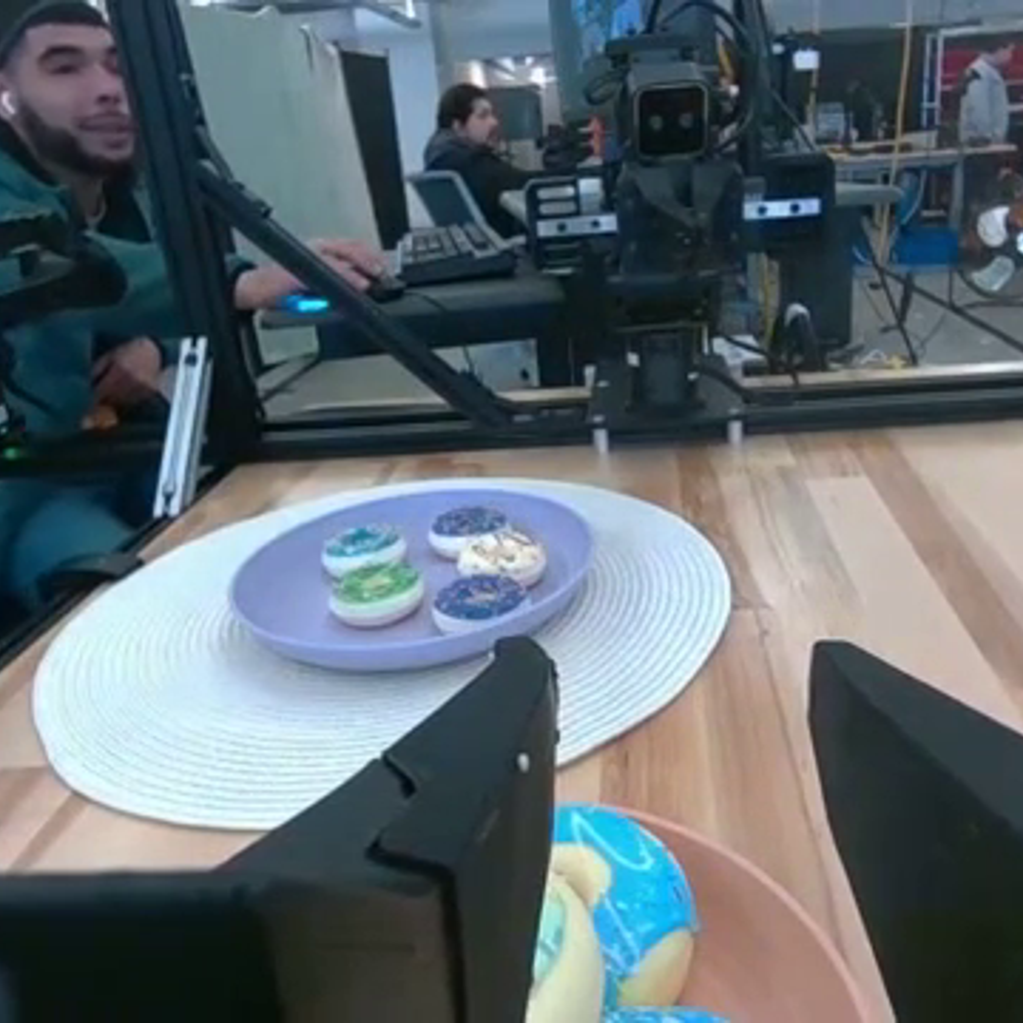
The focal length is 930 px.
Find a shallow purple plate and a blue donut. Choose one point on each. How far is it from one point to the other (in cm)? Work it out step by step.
Shallow purple plate: at (282, 581), depth ≈ 51.1 cm
Blue donut: at (640, 907), depth ≈ 25.5 cm
Gap in the image plane ≈ 19.9 cm
Depth gap = 51.1 - 25.5 = 25.6 cm
Distance = √(gap in the image plane² + depth gap²) = √(19.9² + 25.6²) = 32.4 cm
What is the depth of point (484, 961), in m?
0.069
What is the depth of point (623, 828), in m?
0.284
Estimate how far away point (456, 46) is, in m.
3.632
